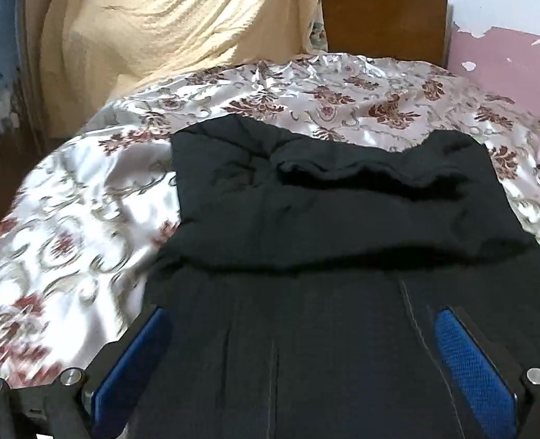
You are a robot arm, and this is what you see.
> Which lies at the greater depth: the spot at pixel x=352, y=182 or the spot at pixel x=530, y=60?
the spot at pixel x=530, y=60
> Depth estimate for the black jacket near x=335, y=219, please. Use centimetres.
32.0 cm
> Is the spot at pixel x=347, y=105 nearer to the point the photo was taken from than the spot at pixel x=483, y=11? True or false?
true
